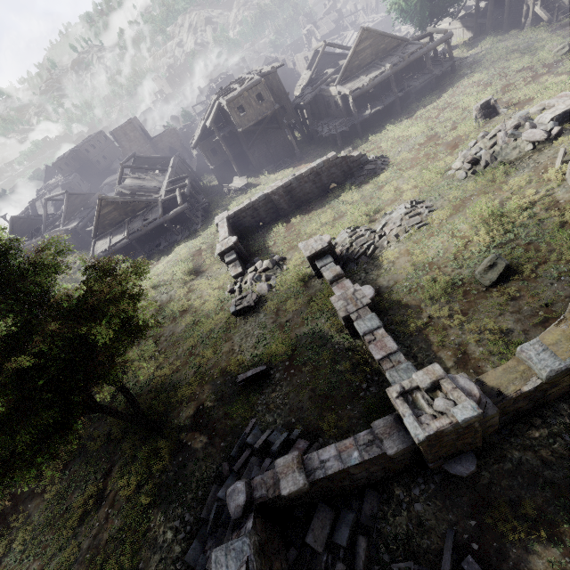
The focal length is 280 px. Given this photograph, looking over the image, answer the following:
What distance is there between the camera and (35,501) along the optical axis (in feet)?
39.7

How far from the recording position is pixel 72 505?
37.2ft

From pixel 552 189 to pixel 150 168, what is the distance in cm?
3819

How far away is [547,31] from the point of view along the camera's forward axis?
89.0 feet

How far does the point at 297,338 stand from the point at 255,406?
3367mm

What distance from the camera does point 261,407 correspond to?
36.1 feet

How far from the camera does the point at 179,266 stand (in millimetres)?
22031

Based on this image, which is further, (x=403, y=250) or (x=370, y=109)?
(x=370, y=109)

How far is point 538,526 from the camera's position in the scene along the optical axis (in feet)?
19.0

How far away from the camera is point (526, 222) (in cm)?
1096

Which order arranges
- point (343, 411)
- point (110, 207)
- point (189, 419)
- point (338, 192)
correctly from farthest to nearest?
1. point (110, 207)
2. point (338, 192)
3. point (189, 419)
4. point (343, 411)

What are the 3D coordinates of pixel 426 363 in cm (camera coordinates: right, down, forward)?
(468, 261, 945)

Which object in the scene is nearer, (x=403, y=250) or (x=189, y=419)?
(x=189, y=419)

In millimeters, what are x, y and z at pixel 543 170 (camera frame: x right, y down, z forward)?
(11149, -4932, 12281)

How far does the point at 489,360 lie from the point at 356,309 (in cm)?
429

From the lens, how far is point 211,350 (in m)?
14.5

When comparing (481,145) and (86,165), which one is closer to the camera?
(481,145)

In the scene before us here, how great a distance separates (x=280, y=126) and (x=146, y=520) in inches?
1441

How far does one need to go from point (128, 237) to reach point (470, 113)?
103 feet

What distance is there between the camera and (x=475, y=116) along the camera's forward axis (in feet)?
61.4

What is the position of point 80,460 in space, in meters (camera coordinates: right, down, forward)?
(-9.15, 7.87, 12.76)

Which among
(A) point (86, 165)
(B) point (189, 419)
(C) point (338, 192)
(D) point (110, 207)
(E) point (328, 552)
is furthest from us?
(A) point (86, 165)

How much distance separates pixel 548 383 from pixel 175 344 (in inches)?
629
